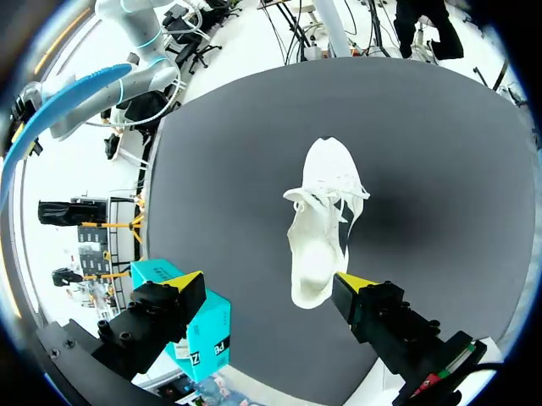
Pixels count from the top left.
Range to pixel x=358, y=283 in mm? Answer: The depth is 85 mm.
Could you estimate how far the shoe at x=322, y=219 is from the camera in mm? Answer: Maybe 246 mm.
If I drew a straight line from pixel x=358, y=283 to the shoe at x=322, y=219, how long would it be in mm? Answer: approx 165 mm
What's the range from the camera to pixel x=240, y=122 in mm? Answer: It's roughly 463 mm from the lens.
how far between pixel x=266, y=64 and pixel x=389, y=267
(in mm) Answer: I'd say 1955 mm.
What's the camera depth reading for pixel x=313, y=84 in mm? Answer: About 356 mm from the camera.
